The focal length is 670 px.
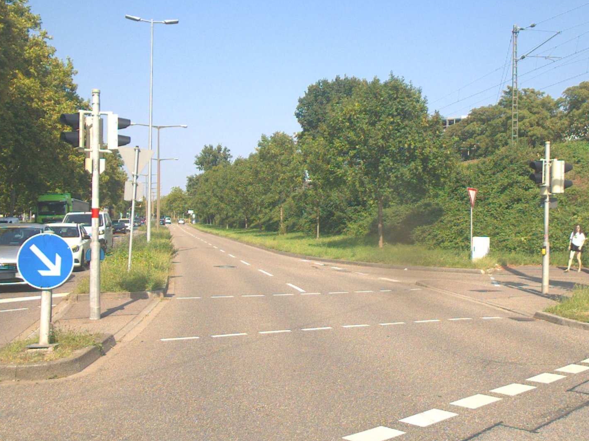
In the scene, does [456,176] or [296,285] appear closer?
[296,285]

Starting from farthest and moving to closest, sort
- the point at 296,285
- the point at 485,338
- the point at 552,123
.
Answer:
1. the point at 552,123
2. the point at 296,285
3. the point at 485,338

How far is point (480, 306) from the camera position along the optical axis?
13127mm

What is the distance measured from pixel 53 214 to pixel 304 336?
169 feet

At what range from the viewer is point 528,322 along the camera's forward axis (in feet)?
35.4

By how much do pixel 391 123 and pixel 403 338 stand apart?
81.9ft

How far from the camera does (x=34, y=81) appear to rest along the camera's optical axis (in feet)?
142

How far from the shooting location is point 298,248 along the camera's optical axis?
36063 millimetres

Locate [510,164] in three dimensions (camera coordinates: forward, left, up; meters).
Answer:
(36.05, -11.84, 2.97)

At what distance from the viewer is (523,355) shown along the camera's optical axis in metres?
8.07

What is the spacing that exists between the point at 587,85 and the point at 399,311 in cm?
7046

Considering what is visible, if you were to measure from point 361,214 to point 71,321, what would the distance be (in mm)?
40095

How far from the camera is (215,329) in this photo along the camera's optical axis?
33.4 feet

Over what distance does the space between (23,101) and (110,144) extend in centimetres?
3473

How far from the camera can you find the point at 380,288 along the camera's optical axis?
16477mm

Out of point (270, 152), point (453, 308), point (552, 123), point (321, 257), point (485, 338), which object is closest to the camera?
point (485, 338)

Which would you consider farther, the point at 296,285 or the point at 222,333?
the point at 296,285

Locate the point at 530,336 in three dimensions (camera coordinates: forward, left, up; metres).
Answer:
(9.43, -3.40, -1.59)

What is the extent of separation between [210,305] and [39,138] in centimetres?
3338

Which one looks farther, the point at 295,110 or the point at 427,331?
the point at 295,110

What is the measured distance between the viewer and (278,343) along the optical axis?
8859 mm

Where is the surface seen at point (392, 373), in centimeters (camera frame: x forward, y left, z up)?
(700, -104, -155)

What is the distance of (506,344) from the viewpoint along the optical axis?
28.9 feet
